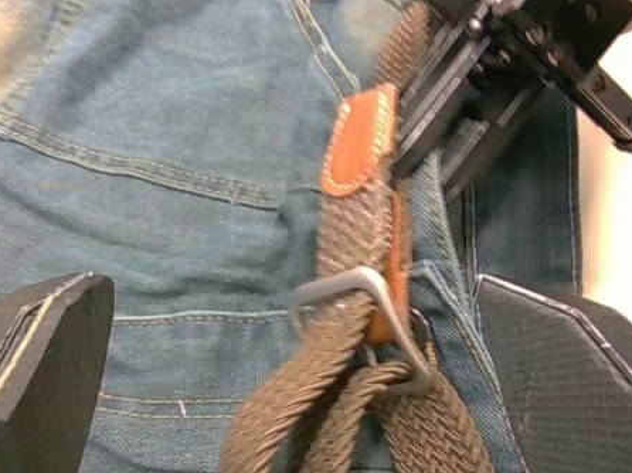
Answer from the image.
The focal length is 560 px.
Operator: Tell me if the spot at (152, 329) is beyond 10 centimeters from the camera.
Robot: yes
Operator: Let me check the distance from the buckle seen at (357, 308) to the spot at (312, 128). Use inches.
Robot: Straight line: 4.7 inches.
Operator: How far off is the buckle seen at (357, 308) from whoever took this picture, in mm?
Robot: It's about 178 millimeters away.
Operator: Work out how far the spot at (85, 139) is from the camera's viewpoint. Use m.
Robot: It's 0.263 meters away.
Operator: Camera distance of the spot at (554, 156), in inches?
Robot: The spot at (554, 156) sits about 9.7 inches away.
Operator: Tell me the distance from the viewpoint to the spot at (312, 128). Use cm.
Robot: Roughly 27.1 centimeters from the viewpoint.
